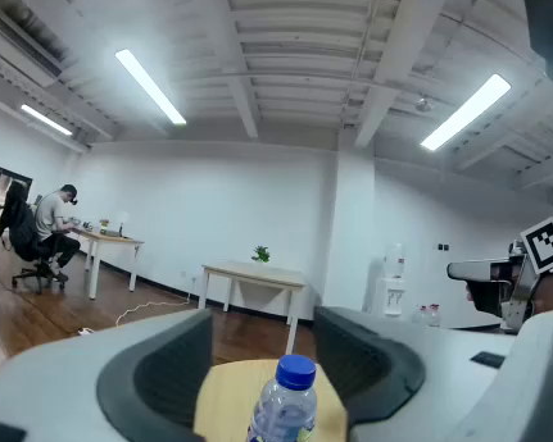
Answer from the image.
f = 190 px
[INFO] closest between the point at [413, 310] and the point at [254, 270]: The point at [254, 270].
[INFO] nearer of the point at [173, 263] and the point at [225, 83]: The point at [225, 83].
[INFO] distance camera to the point at [307, 226]: 9.2 feet.
[INFO] more remote of the point at [362, 67] and the point at [327, 171]: The point at [327, 171].
